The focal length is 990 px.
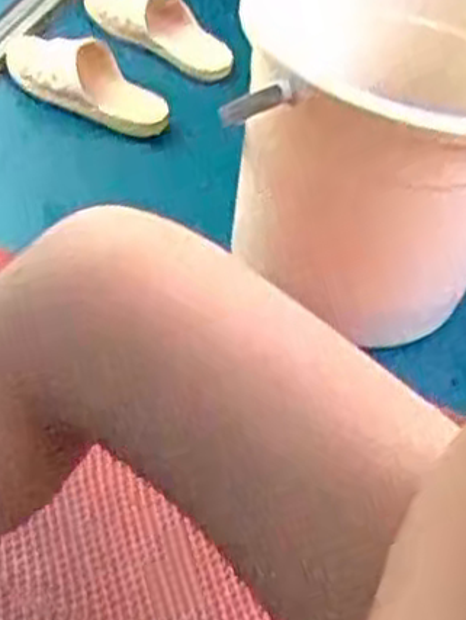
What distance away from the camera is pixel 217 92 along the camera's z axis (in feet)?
4.063

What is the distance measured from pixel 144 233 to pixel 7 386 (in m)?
0.112

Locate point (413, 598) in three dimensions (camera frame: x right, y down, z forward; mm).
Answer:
(64, 104, 356)

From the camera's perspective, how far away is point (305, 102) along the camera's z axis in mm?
813

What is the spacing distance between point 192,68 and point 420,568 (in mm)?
1012

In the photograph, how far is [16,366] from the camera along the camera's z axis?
20.34 inches

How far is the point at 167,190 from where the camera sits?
123.1cm

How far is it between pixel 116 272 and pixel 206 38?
87.6cm

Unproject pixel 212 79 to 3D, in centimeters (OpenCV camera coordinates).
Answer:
(-2.8, -28.9, 127.4)

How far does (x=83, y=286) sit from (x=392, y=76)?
468 millimetres

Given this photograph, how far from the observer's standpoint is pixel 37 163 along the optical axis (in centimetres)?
111.2

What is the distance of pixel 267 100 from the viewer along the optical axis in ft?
2.697

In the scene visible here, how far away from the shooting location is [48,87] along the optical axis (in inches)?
45.14

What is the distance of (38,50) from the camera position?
1.168 metres

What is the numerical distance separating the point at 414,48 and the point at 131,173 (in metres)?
0.422

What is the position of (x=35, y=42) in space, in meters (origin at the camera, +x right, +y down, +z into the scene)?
(-0.235, -0.316, 1.185)

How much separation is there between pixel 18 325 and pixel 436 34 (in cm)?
54.7

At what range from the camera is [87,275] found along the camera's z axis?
501mm
